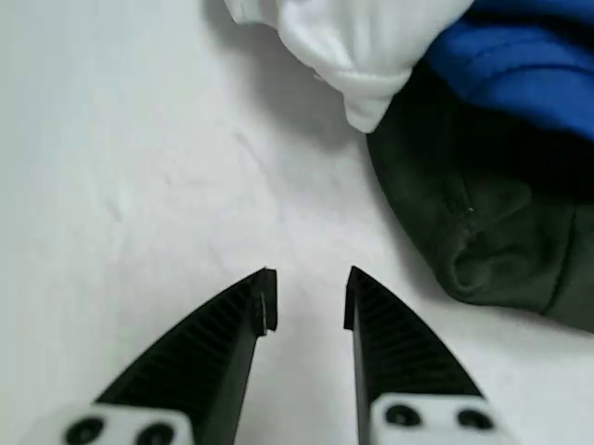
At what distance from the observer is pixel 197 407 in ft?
0.262

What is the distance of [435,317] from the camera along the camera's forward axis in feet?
0.493

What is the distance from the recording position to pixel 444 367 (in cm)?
8.9

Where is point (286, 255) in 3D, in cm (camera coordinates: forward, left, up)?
(17.8, 0.4, -1.4)

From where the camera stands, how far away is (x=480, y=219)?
0.140 meters

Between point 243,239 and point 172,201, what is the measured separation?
0.046m

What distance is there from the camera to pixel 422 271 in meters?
0.158

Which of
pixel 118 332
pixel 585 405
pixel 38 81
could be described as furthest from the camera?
pixel 38 81

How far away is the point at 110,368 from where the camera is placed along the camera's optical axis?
18.9 cm

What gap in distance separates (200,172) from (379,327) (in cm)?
13.4

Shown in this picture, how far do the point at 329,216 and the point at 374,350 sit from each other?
88mm

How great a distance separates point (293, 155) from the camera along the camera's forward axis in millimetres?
192

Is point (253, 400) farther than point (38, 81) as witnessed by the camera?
No

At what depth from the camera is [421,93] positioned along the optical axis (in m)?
0.174

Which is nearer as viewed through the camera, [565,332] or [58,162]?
[565,332]

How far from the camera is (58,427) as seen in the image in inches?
2.74

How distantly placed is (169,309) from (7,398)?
93 millimetres

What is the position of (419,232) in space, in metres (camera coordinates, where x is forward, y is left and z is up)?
(0.153, -0.044, -0.004)

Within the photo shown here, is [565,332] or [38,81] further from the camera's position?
[38,81]

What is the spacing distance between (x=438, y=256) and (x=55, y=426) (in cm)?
11.5

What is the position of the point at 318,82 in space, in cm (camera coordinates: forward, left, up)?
(20.2, -1.1, 6.7)

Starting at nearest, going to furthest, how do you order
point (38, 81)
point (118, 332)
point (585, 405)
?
point (585, 405), point (118, 332), point (38, 81)

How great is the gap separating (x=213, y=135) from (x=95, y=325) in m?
0.108
